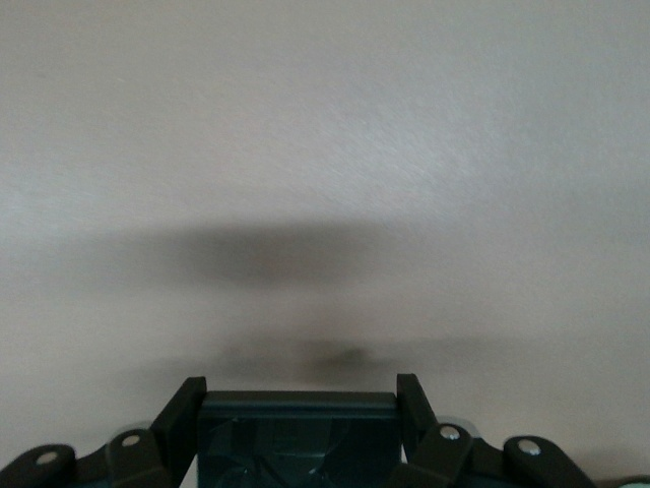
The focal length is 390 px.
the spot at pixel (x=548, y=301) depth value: 182 mm
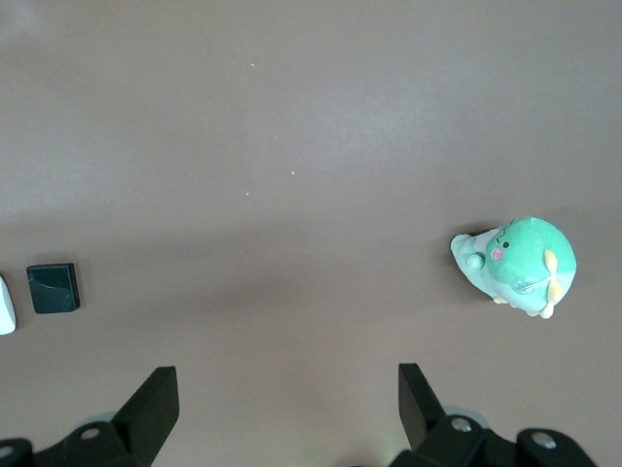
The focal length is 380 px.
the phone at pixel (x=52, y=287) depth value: 631 mm
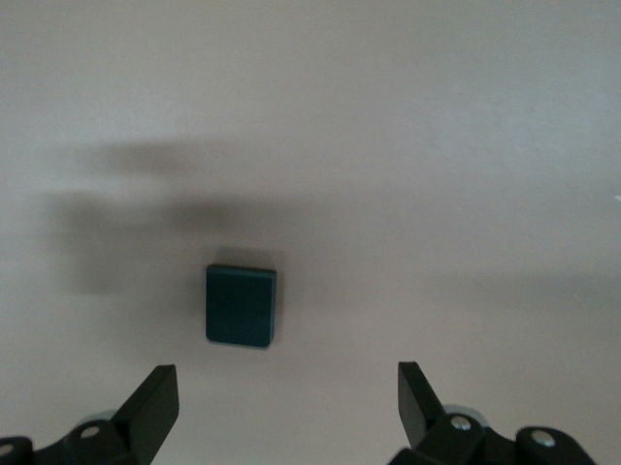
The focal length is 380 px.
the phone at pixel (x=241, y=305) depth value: 374 mm
